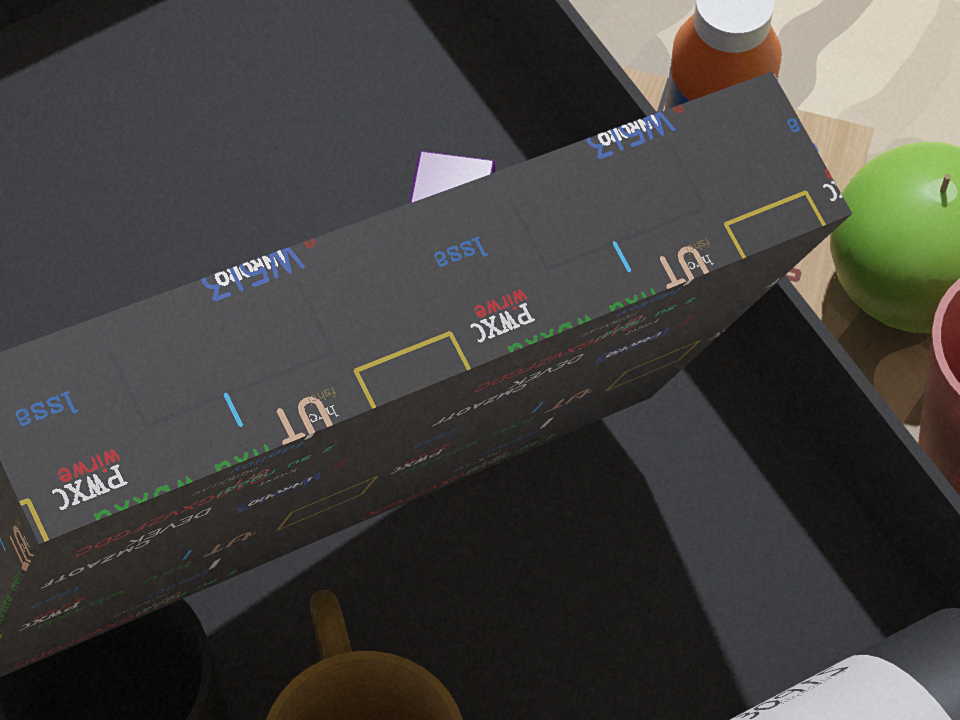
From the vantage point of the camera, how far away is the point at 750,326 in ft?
2.979

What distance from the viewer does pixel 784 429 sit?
0.913 metres

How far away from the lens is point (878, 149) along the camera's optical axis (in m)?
0.979

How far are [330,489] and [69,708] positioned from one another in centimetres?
17.9

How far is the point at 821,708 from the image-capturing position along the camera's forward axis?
750 millimetres

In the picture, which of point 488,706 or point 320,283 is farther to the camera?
point 488,706

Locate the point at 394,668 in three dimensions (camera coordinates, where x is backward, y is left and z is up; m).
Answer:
(-0.789, 0.029, -0.106)

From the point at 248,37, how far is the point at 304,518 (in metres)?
0.309

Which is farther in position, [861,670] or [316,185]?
[316,185]

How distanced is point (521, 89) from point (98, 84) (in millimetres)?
183

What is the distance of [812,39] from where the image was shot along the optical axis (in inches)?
39.58

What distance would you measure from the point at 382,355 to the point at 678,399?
0.916ft

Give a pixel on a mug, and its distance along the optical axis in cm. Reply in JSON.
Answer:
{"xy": [359, 680], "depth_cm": 80.3}

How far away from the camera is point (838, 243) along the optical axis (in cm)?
90.6

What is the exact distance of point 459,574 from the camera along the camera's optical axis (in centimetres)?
88.4

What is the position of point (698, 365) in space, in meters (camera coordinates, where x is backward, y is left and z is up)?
(-0.927, -0.089, -0.002)

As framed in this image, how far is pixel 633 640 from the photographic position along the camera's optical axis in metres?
0.872

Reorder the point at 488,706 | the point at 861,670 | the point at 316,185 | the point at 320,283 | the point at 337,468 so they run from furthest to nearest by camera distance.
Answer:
the point at 316,185
the point at 488,706
the point at 861,670
the point at 337,468
the point at 320,283
